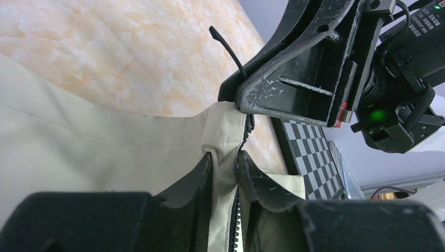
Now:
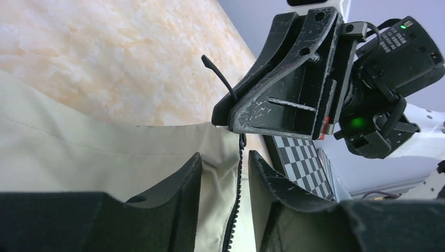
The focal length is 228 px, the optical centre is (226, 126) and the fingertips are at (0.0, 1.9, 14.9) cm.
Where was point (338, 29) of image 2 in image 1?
[362, 5]
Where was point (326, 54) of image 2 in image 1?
[347, 33]
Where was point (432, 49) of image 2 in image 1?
out of view
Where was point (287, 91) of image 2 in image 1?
[302, 72]
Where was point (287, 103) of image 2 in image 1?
[301, 84]
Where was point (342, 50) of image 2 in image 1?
[365, 29]
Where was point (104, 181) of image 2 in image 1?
[110, 172]
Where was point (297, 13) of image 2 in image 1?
out of view
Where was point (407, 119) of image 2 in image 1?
[433, 111]
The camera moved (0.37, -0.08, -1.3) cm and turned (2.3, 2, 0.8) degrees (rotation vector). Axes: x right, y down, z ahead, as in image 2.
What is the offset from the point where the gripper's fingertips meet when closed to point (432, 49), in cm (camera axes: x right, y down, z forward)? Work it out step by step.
Same point in image 1: out of view, so can't triangulate
Depth ≈ 19.6 cm
Right of the camera ≈ 18.0 cm
Down from the camera ≈ -6.7 cm
Offset = (right, down, depth) - fingertips = (18.0, -6.7, 19.6) - (0.0, 1.9, 14.9) = (18.0, -8.6, 4.7) cm
Between the fingers? no
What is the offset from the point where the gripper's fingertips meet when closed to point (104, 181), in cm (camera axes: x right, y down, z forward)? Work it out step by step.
Same point in image 1: (110, 172)
Lens distortion: small
With the camera's turn undone = (110, 172) rotated by (-2.3, -2, -0.8) degrees = (99, 184)
Parallax in x = 99 - 104 = -5 px, too small to triangulate
Depth ≈ 17.1 cm
Right of the camera ≈ -9.3 cm
Down from the camera ≈ 4.2 cm
Offset = (right, down, depth) - fingertips = (-9.3, 4.2, 17.1) - (0.0, 1.9, 14.9) = (-9.3, 2.3, 2.2) cm
Between the fingers? no
